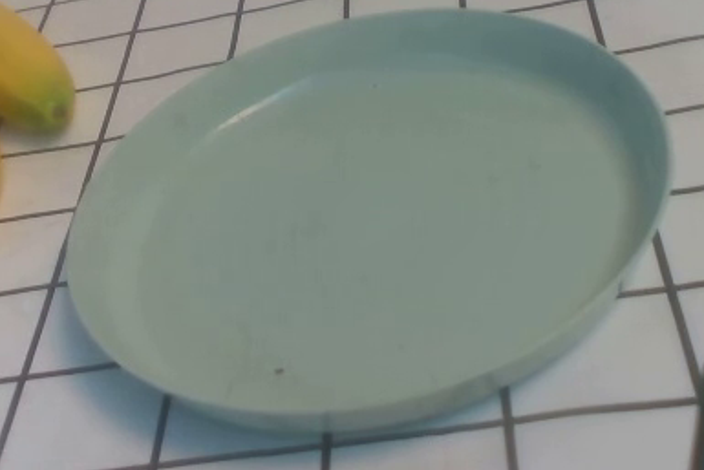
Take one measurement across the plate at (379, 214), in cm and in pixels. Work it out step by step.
True size ≈ 17.9 cm
Edges: (74, 297), (668, 148)
Size in the image = √((668 - 74)² + (297 - 148)²) = 612 px
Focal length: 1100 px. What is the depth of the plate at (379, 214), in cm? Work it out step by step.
Distance from the camera = focal length × true size / size in the image = 1100 × 17.9 / 612 = 32.2 cm
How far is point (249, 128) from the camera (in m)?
0.392
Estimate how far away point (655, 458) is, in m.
0.260
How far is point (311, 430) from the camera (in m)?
0.276
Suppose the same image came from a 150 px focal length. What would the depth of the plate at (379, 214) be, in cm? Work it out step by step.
Distance from the camera = focal length × true size / size in the image = 150 × 17.9 / 612 = 4.4 cm
